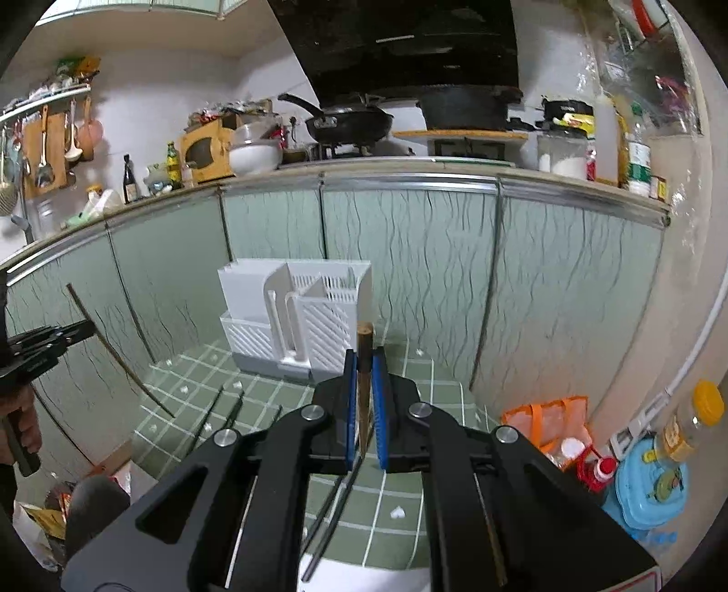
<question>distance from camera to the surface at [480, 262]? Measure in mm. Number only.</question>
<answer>593</answer>
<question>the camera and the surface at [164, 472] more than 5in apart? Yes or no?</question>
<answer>yes</answer>
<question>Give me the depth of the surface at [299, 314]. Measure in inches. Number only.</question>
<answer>14.8</answer>
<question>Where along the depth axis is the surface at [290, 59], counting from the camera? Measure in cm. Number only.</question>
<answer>109.4</answer>
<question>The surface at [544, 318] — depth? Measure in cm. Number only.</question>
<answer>55.1</answer>
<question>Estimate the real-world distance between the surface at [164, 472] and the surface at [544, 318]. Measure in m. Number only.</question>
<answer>0.786</answer>
